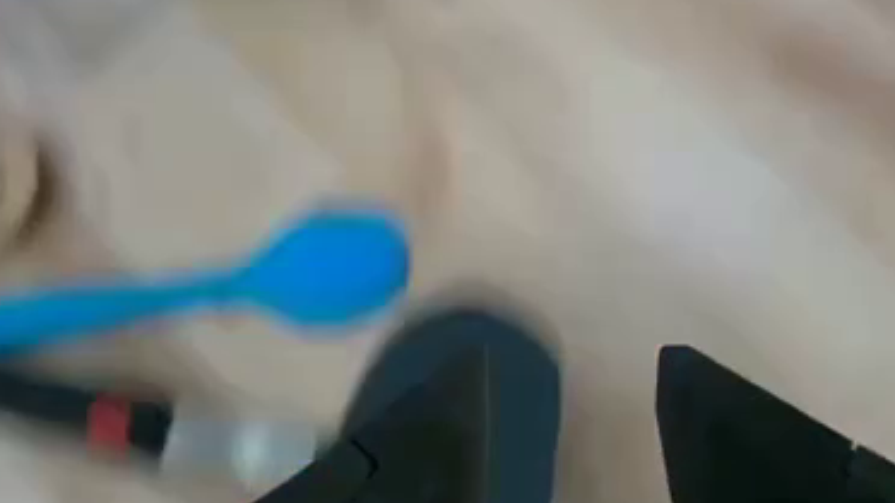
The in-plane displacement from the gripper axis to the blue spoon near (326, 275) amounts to 8 cm left and 6 cm down.
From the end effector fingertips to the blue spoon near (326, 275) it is 20 cm.
